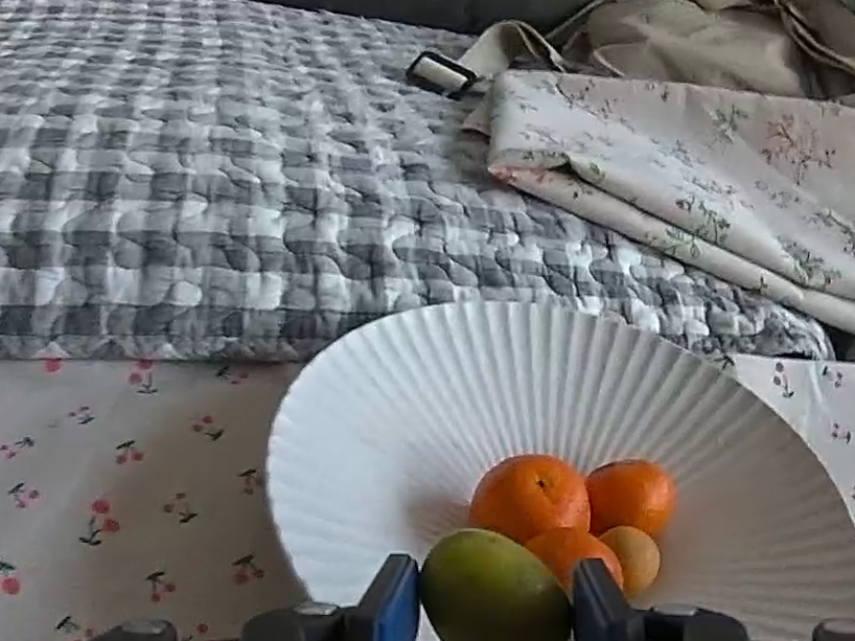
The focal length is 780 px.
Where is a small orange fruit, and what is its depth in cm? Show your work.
Position in the image: (533, 493)
Opposite edges: (471, 499), (587, 499)
Apparent span = 587 − 471 = 116 px
Actual span ≈ 3.9 cm
Distance from the camera = focal length × actual span / apparent span = 780 × 3.9 / 116 = 26.2 cm
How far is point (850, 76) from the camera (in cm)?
57.5
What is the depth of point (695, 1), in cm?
68.2
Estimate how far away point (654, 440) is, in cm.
32.0
